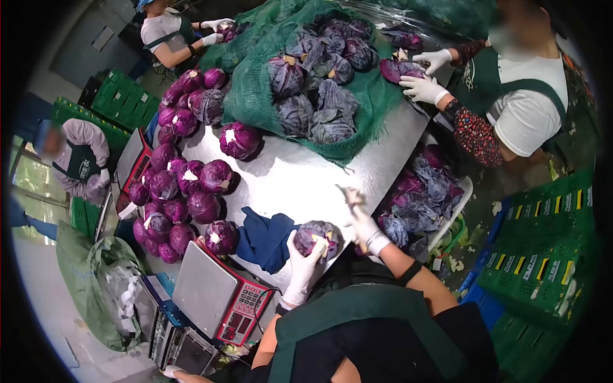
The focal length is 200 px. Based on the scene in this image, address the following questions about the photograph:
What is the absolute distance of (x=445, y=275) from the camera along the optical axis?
3.541 ft

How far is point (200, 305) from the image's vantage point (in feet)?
1.610

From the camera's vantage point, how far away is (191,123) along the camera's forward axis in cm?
70.0

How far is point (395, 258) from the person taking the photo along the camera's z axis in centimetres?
39.5

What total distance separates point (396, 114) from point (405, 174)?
0.251m

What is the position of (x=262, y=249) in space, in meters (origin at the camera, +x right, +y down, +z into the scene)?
(-0.138, 0.179, 0.554)

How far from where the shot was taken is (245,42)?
68.0 centimetres

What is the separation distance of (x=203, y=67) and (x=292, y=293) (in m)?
1.046

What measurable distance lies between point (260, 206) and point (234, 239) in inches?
5.32

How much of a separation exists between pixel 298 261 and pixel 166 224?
1.670 ft

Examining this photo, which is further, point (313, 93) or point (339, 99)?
point (313, 93)

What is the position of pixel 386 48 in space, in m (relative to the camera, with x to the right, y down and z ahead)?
(0.335, -0.607, 0.638)

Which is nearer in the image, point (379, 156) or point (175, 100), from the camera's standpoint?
point (379, 156)

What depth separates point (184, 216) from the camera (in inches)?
24.72

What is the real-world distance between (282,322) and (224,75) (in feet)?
3.118

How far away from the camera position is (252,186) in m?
0.639

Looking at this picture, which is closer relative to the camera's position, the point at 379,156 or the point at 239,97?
the point at 239,97

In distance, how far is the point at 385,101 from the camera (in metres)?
0.590

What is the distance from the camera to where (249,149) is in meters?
0.595

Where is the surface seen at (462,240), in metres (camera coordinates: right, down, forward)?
(1.153, 0.387, 1.101)

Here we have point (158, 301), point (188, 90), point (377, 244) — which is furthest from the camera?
point (188, 90)

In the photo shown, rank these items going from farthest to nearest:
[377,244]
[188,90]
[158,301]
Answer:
[188,90] > [158,301] > [377,244]

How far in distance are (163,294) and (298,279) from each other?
1.985ft
